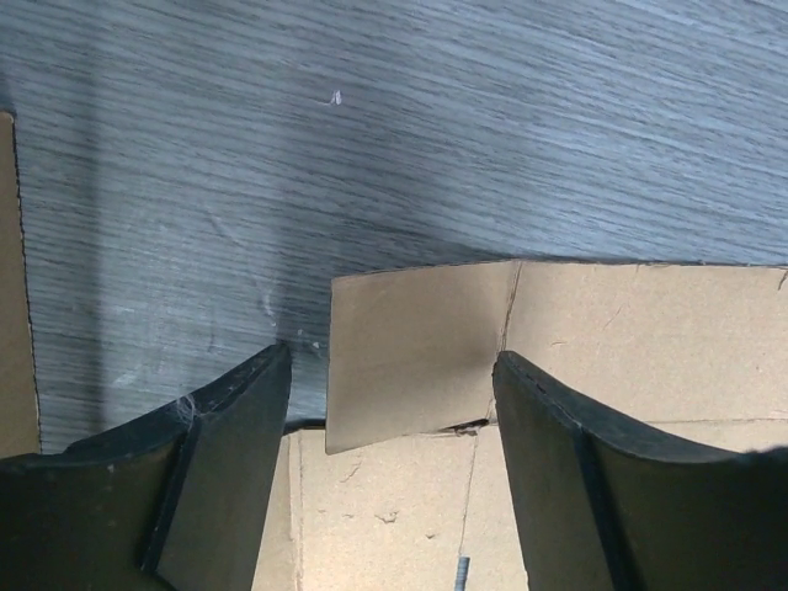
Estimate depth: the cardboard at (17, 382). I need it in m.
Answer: 0.135 meters
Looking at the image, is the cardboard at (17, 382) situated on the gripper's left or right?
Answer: left
